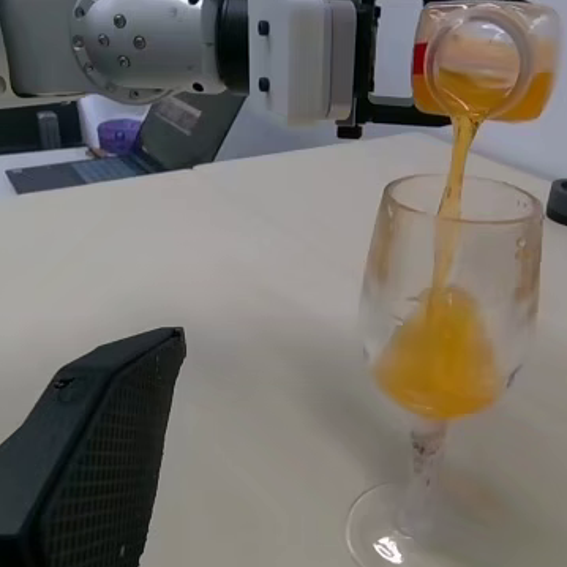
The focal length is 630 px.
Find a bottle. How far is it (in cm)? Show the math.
Position in the image: (487, 54)
Edge pixels: (413, 51), (556, 66)
Size in the image = √((556 − 413)² + (66 − 51)²) = 144 px
True size ≈ 5.6 cm
Distance from the camera = focal length × true size / size in the image = 630 × 5.6 / 144 = 24.5 cm
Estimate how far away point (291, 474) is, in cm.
34.0
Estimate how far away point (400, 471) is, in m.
0.343
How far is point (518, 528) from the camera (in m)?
0.311
